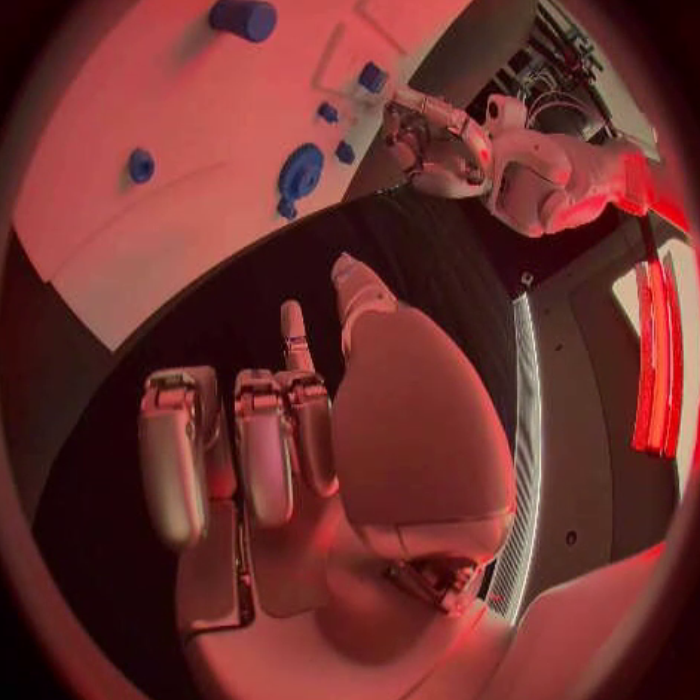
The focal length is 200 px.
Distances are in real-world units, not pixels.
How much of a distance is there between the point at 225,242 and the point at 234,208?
3.7cm

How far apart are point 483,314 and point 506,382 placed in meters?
0.407

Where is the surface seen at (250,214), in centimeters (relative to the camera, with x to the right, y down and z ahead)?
(-10.9, -11.9, 18.4)

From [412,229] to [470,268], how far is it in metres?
0.589

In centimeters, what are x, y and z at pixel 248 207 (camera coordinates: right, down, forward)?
(-10.5, -12.0, 17.3)

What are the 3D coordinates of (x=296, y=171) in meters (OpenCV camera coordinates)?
(-0.056, -0.151, 0.175)

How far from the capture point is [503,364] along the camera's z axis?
3.787 feet

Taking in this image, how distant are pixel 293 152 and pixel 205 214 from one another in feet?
0.332

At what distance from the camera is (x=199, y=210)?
0.400 feet

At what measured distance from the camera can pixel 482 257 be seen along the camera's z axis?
1.473 meters

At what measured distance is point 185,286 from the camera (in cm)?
16.5

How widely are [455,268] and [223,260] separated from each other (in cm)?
132.5

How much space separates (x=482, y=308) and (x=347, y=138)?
1359 mm

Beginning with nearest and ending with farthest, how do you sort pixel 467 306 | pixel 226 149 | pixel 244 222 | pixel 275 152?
1. pixel 226 149
2. pixel 275 152
3. pixel 244 222
4. pixel 467 306

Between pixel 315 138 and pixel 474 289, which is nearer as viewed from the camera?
pixel 315 138

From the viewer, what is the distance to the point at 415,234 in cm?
104.0

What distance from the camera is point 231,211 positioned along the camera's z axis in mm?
157

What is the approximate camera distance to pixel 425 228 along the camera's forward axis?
3.683ft

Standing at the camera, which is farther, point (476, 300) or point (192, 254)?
point (476, 300)

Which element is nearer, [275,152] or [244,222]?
[275,152]

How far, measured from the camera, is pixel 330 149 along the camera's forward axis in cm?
20.2

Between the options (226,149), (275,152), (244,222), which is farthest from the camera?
(244,222)

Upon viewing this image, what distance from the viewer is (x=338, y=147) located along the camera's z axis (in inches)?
8.20
